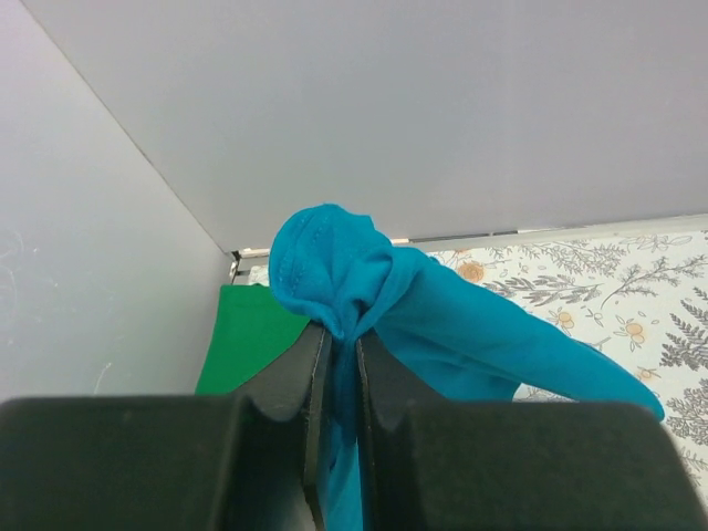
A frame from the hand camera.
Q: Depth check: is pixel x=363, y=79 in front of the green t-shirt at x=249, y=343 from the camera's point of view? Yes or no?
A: yes
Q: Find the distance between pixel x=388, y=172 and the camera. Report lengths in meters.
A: The depth is 0.460 m.
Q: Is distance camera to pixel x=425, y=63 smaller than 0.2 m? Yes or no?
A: no
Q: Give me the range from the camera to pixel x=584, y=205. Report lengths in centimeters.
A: Somewhere near 46.7 cm.
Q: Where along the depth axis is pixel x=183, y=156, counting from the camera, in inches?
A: Pixel x=183, y=156 sits about 18.5 in away.
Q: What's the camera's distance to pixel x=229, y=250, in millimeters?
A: Close to 604 mm.
